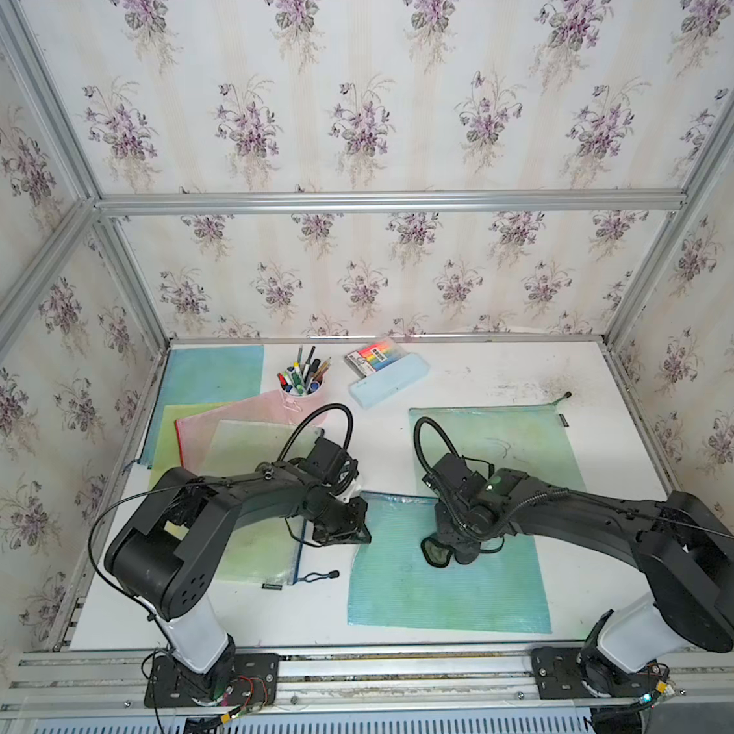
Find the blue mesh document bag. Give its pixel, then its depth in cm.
(191, 376), 116.0 cm
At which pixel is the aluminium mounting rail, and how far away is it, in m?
(729, 678), 0.762 m
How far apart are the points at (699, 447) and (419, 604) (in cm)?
66.5
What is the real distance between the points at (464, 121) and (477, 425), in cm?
61.6
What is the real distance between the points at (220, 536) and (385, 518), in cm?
47.8
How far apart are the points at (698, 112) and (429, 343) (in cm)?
70.7
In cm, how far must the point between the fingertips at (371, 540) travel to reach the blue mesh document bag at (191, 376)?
60.5
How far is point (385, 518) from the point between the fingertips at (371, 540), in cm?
5.0
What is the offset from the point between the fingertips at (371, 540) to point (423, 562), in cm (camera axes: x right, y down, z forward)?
9.7, 3.4, -2.1
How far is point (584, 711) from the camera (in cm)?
72.6
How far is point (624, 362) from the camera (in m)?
1.247
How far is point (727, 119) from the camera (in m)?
0.852
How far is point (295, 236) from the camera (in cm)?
105.9
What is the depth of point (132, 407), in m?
1.144
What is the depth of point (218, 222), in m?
1.029
